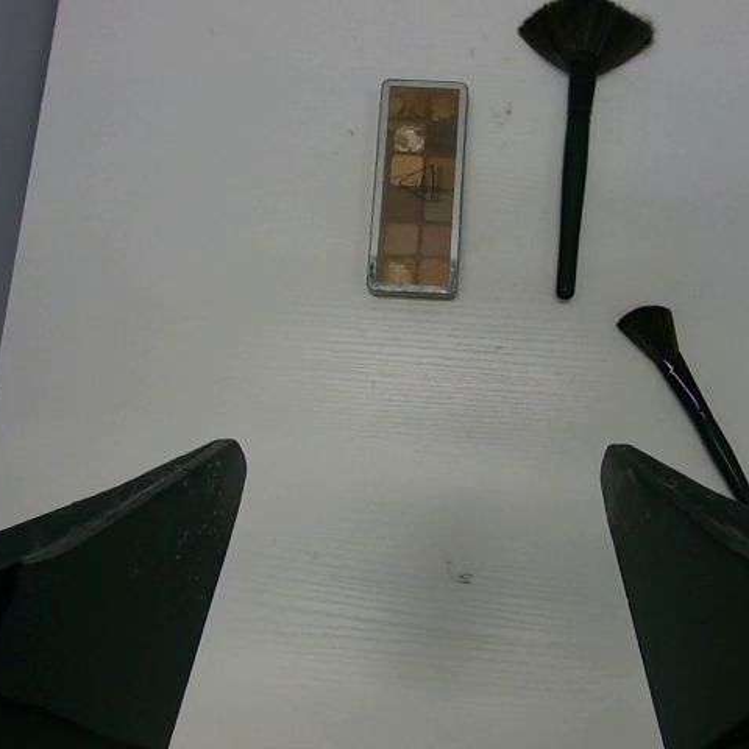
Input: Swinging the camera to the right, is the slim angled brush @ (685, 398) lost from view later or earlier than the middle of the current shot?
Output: Later.
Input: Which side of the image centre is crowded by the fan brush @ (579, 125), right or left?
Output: Right.
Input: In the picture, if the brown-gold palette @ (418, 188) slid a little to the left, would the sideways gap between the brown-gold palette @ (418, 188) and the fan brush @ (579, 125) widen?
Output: Yes.
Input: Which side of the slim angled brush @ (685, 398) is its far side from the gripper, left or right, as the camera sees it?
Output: Right.
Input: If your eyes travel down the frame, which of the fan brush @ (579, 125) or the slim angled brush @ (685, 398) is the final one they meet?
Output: The slim angled brush.
